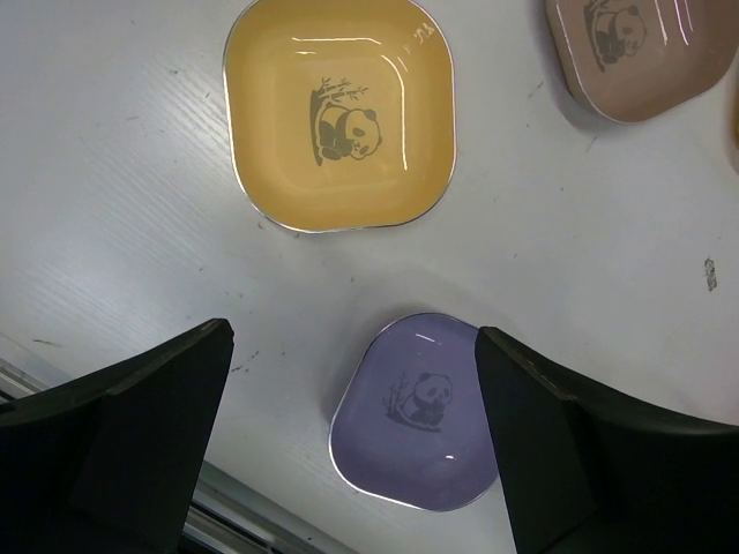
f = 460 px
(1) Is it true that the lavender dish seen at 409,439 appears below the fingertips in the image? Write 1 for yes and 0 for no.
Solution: 1.
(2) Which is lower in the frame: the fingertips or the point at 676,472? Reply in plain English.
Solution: The point at 676,472 is lower in the frame.
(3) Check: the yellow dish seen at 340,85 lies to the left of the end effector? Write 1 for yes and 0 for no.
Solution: 1
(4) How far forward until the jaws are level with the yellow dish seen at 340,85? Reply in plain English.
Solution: The axial distance from the jaws to the yellow dish seen at 340,85 is 21.4 cm.
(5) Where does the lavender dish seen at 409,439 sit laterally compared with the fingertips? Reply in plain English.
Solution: To line the gripper up with the lavender dish seen at 409,439, it needs to move 3.7 cm right.
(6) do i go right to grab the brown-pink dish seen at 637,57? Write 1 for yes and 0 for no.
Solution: 1
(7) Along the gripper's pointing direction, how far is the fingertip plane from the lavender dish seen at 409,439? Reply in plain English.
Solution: The approach depth from the fingertips to the lavender dish seen at 409,439 is about 5.1 cm.
